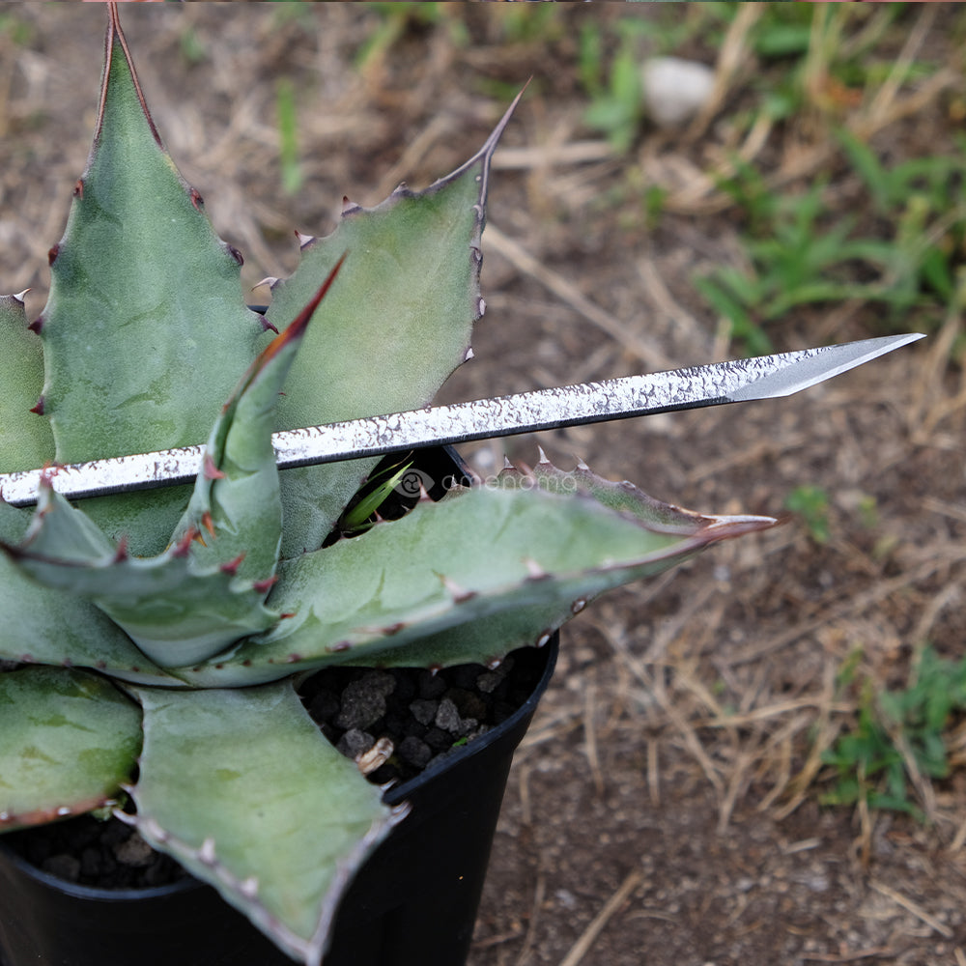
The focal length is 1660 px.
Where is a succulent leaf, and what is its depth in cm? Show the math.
Pixel: (461, 579)
Edges: (181, 670), (770, 521)
Apparent size = √((770 − 181)² + (670 − 521)²) = 608 px
Actual size ≈ 9.5 cm
Distance = focal length × actual size / apparent size = 1660 × 9.5 / 608 = 25.9 cm
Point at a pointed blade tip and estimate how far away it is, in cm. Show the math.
Pixel: (819, 365)
Edges: (730, 398), (922, 332)
Apparent size = √((922 − 730)² + (398 − 332)²) = 203 px
Actual size ≈ 3.5 cm
Distance = focal length × actual size / apparent size = 1660 × 3.5 / 203 = 28.6 cm
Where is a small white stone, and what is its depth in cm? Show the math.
Pixel: (675, 89)
Edges: (644, 102), (714, 71)
Apparent size = √((714 − 644)² + (102 − 71)²) = 77 px
Actual size ≈ 2.6 cm
Distance = focal length × actual size / apparent size = 1660 × 2.6 / 77 = 56.1 cm
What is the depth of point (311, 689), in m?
0.299
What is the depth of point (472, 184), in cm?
29.7
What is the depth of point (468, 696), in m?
0.297
